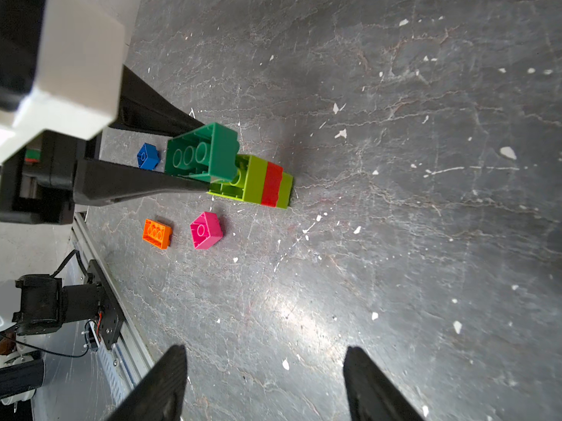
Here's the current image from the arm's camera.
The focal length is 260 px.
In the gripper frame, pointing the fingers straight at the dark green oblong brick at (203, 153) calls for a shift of 0.045 m to the left and 0.043 m up.
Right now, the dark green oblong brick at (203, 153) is 0.122 m from the gripper tips.
